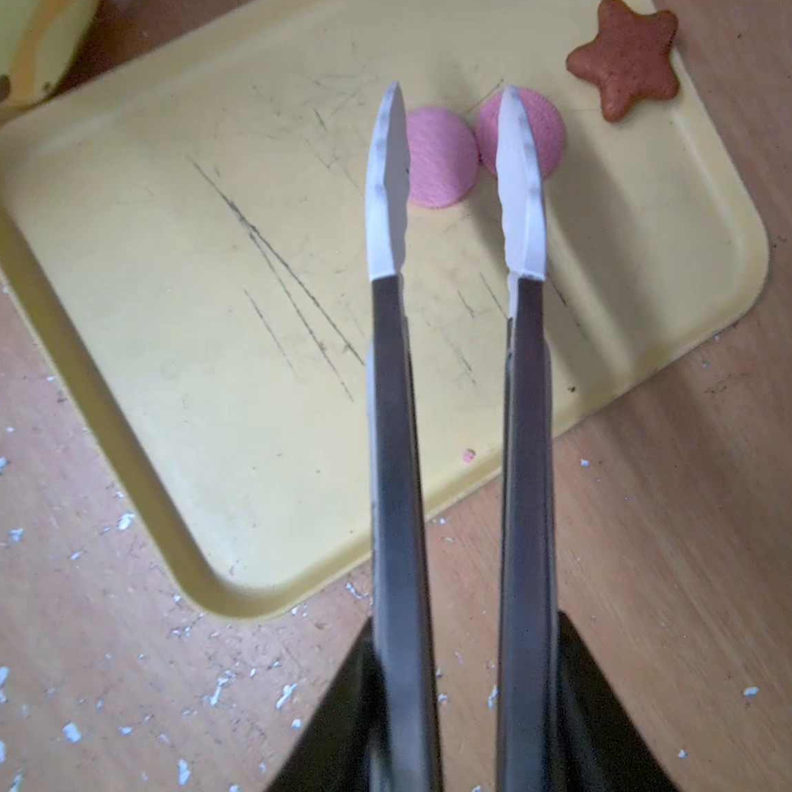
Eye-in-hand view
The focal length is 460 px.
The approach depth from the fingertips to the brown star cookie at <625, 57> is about 19 centimeters.
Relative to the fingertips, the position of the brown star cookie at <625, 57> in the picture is higher.
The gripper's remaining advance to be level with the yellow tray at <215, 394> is 12 centimeters.
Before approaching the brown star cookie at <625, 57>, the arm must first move 8 centimeters right and 11 centimeters up.
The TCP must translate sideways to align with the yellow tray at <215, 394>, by 11 centimeters left.
